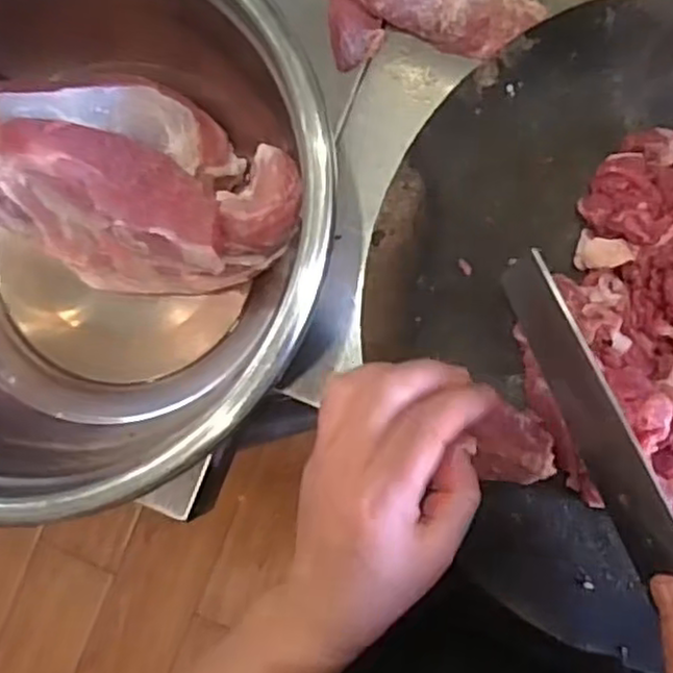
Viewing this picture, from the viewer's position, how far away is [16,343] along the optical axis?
448mm

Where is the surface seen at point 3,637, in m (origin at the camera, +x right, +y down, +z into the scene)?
(-0.527, 0.480, 1.222)

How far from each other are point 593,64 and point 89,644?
117.5 cm

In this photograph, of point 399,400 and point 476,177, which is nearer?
point 399,400

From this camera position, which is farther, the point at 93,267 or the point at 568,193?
the point at 93,267

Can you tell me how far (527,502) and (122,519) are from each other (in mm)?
967

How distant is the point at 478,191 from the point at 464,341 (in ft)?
0.260

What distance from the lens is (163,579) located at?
46.99 inches

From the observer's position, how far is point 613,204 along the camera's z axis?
346 millimetres

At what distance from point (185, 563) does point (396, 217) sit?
37.28 inches

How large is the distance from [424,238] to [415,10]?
142 millimetres

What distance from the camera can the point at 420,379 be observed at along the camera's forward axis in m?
0.315

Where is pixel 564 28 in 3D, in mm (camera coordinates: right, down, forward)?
(121, -163, 373)

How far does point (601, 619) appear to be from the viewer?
13.99 inches

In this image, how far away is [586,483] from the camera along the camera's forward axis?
35.0 centimetres

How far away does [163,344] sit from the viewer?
47.0 centimetres

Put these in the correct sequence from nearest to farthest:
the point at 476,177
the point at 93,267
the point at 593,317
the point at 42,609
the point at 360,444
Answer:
the point at 360,444 → the point at 593,317 → the point at 476,177 → the point at 93,267 → the point at 42,609

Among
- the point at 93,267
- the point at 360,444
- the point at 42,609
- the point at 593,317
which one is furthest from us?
the point at 42,609

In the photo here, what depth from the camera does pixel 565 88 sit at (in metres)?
0.372

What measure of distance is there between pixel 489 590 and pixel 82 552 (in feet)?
3.291

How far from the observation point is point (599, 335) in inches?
13.50

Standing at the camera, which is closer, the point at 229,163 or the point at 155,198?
the point at 155,198

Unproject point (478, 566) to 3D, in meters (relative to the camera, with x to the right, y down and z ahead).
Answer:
(0.074, 0.117, 0.368)
